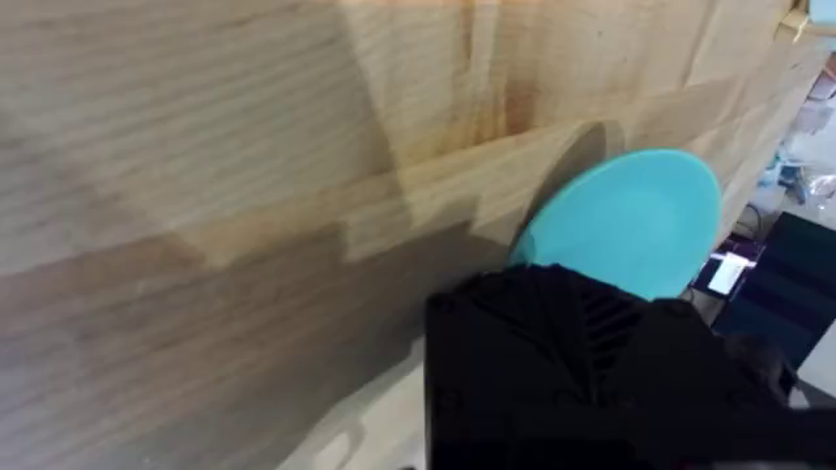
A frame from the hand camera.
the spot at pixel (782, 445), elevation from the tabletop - 95 mm.
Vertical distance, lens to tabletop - 80 mm.
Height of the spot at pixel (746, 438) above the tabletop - 91 mm.
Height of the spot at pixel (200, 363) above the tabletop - 0 mm.
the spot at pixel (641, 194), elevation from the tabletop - 34 mm.
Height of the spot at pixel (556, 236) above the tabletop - 19 mm.
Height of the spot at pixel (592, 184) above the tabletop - 21 mm.
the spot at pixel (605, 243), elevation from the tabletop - 30 mm.
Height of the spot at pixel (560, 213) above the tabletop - 17 mm.
